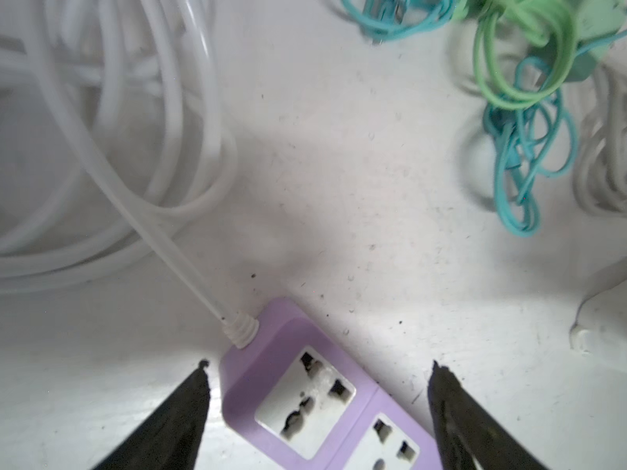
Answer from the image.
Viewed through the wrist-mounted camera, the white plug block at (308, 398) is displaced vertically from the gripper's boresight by 2.5 cm down.
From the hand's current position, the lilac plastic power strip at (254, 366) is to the left.
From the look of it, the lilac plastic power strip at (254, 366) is 10.7 cm from the camera.
